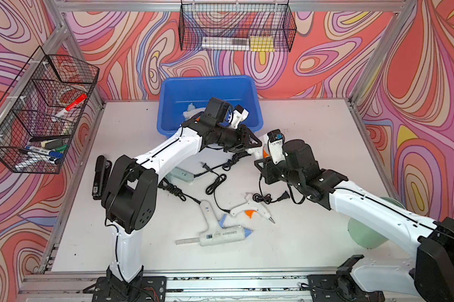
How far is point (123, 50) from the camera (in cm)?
106.9
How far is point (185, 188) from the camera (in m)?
0.948
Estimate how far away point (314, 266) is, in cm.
79.8
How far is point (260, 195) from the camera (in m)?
0.867
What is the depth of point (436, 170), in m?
0.800
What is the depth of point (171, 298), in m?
0.739
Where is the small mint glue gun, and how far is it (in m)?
(191, 108), 1.163 m
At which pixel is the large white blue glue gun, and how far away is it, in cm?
(217, 233), 81.0 cm
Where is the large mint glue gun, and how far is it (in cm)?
(182, 174), 96.0 cm
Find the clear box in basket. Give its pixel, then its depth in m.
(208, 43), 0.838 m
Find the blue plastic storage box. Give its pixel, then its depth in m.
(180, 92), 1.165 m
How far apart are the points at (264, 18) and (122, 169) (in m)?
0.758
